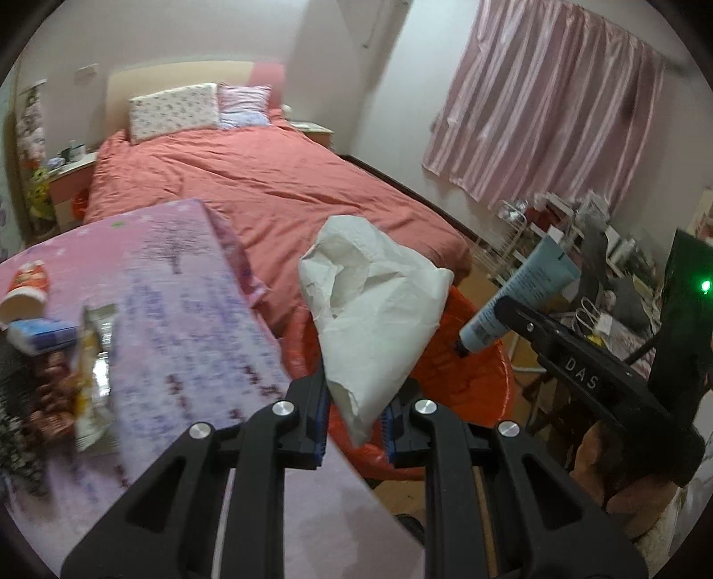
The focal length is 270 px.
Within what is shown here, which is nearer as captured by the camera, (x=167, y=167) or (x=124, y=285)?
(x=124, y=285)

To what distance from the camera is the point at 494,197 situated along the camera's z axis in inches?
77.30

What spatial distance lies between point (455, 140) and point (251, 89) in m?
1.777

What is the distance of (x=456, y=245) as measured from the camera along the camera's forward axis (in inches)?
44.15

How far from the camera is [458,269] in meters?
1.191

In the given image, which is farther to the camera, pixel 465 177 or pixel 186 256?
pixel 465 177

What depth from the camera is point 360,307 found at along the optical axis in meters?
0.097

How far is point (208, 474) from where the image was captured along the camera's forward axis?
5.0cm

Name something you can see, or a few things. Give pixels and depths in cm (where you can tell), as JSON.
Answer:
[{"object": "foil wrapper", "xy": [92, 379]}, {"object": "red basket", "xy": [473, 383], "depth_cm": 34.6}, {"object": "crumpled white paper", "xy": [372, 312], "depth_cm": 9.4}, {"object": "blue-white packet", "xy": [43, 336]}, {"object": "pink-purple cloth", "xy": [178, 321], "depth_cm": 22.2}, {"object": "red paper cup", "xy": [25, 290]}]

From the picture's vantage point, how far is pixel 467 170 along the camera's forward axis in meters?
2.100

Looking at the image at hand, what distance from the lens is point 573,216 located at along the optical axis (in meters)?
1.317

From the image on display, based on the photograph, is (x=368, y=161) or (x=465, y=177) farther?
(x=368, y=161)

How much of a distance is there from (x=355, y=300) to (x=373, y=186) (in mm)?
1294

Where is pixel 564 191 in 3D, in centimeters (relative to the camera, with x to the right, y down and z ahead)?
(159.6, -75.4, 152.8)

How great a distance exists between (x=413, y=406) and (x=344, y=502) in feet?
0.467

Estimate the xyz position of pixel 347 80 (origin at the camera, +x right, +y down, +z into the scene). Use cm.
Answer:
(-7.5, -218.6, 223.0)

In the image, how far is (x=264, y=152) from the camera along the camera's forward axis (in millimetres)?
1341

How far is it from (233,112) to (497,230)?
7.580 ft
